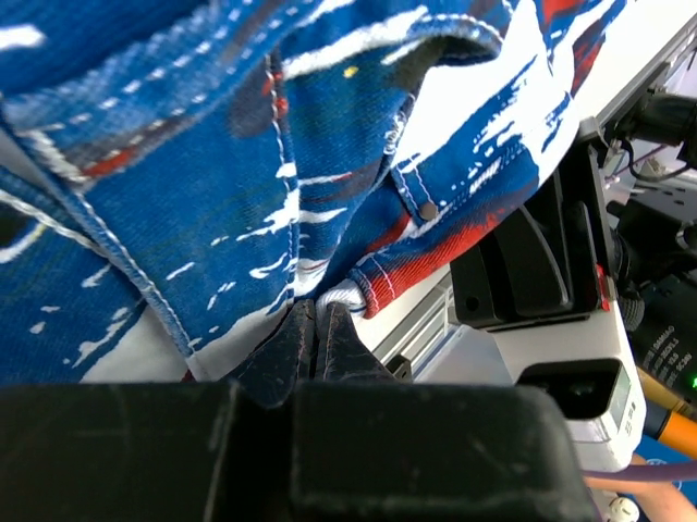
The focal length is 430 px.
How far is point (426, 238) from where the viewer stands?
16.3 cm

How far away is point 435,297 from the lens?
350 millimetres

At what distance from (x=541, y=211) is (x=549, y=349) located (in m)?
0.06

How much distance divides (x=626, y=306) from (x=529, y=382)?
0.261ft

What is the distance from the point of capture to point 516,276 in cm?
19.6

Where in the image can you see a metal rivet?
(427, 210)

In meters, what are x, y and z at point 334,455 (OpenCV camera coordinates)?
(-0.001, 0.015, 0.035)

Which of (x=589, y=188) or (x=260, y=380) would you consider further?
(x=589, y=188)

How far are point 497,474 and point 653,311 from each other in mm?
245

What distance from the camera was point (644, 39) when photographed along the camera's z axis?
0.46m

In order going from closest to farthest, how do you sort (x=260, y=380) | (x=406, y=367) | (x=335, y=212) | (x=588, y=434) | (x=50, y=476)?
(x=50, y=476), (x=260, y=380), (x=335, y=212), (x=588, y=434), (x=406, y=367)

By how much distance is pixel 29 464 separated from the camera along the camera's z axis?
0.03 m

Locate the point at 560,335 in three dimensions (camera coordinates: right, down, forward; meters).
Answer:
(0.091, 0.031, 0.189)

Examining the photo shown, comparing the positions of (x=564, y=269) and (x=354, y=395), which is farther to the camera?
(x=564, y=269)

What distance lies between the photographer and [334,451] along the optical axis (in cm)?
3.5

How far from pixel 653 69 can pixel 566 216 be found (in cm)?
49.9

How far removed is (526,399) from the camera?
1.50 inches

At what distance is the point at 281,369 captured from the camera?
3.55 inches
